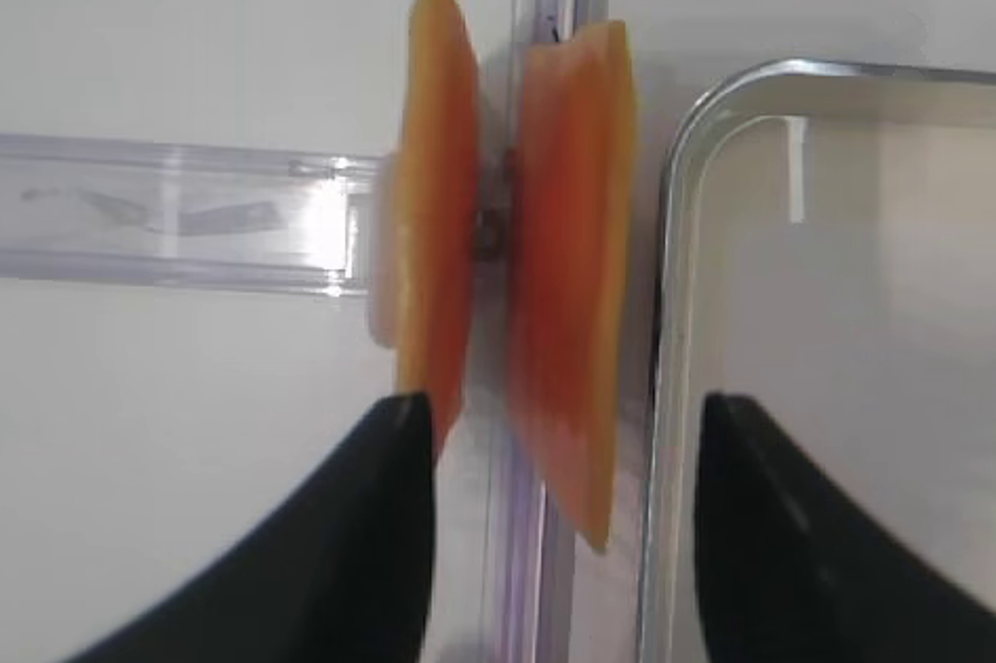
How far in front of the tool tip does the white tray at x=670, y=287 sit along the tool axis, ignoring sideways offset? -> Approximately 12.2 centimetres.
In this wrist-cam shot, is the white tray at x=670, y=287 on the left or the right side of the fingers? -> Right.
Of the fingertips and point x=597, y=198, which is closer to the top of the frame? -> Point x=597, y=198.
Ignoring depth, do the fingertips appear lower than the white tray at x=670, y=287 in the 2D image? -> Yes.
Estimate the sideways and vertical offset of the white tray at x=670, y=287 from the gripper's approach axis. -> Right: 2.7 centimetres, down: 4.1 centimetres.
